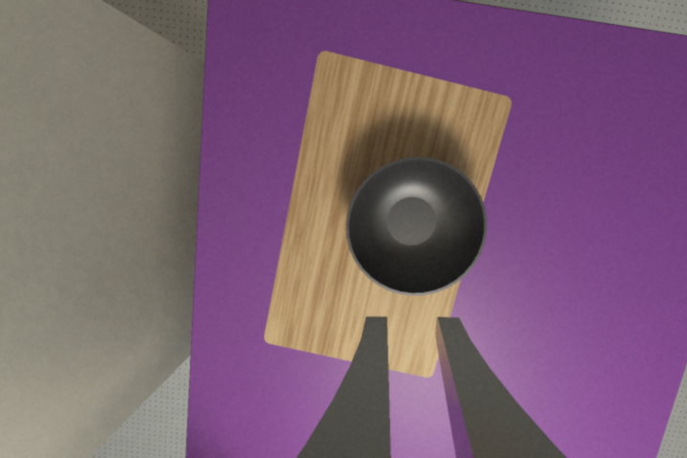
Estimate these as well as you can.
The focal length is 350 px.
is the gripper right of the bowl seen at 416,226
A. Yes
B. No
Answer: B
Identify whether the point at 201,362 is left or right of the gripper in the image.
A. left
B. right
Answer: A
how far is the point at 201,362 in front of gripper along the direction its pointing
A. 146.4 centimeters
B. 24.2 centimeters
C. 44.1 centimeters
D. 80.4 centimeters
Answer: B
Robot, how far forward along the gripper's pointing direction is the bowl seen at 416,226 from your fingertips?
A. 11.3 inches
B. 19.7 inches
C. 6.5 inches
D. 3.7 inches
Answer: A
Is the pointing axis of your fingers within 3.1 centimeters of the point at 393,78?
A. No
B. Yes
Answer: A
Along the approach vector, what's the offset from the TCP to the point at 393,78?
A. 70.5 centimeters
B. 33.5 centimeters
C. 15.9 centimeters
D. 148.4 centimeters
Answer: B
